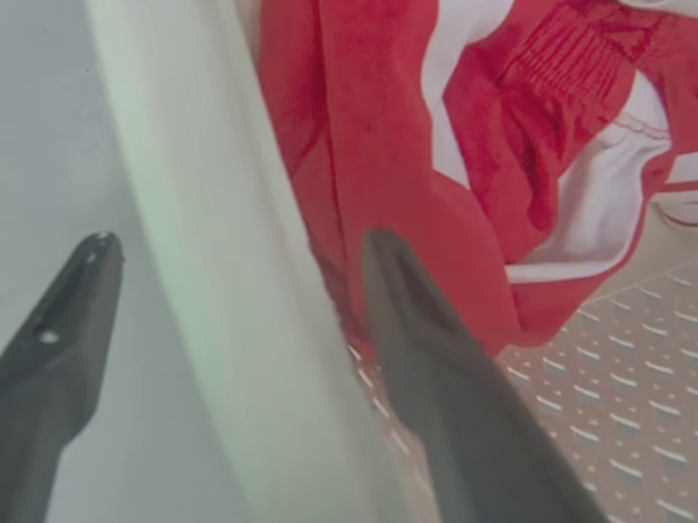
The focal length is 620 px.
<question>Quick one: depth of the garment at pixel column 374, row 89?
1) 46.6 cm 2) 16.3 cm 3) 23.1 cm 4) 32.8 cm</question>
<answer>2</answer>
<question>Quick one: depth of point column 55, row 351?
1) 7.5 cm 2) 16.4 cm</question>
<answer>1</answer>
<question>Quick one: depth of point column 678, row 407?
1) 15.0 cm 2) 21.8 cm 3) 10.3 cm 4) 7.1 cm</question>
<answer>2</answer>
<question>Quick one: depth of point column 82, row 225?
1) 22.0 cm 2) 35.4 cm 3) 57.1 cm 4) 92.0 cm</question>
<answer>1</answer>
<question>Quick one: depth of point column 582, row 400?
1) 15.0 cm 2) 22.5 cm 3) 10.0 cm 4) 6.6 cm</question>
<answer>2</answer>
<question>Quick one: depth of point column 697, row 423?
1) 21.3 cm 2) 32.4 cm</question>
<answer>1</answer>
